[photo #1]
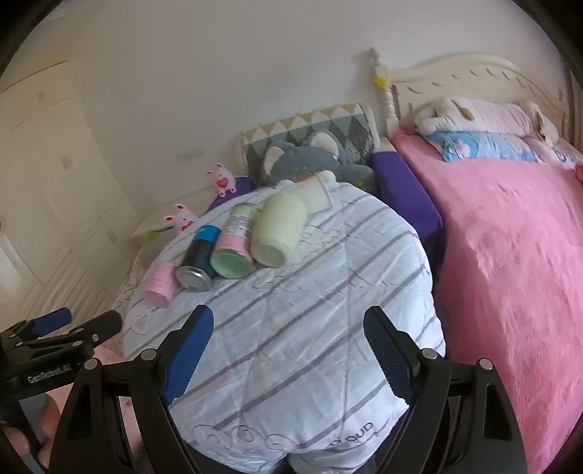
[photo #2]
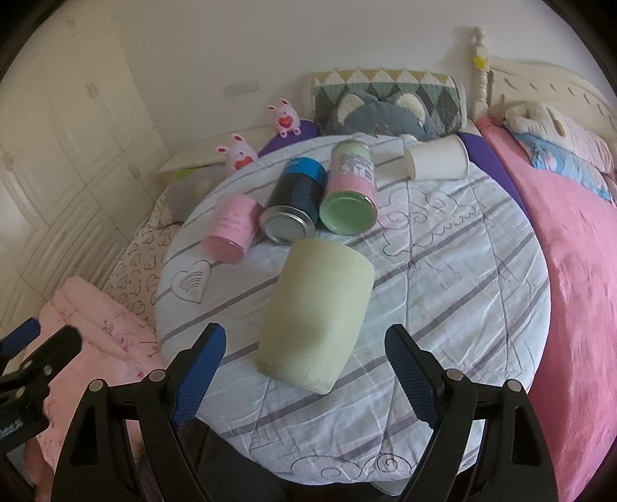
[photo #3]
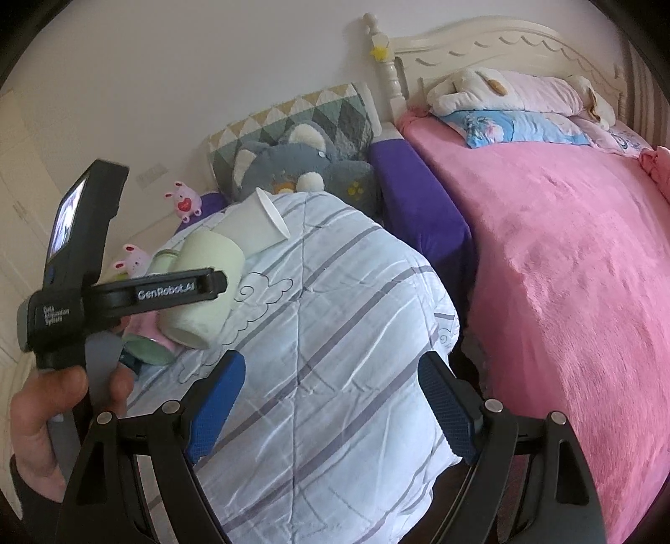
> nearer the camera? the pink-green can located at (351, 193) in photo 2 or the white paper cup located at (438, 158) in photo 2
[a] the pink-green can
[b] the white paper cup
a
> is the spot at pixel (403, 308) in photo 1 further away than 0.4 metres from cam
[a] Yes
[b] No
b
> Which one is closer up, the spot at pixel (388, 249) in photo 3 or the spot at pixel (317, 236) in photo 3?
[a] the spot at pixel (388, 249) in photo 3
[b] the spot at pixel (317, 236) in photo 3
a
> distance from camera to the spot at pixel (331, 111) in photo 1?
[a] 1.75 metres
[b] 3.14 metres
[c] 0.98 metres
c
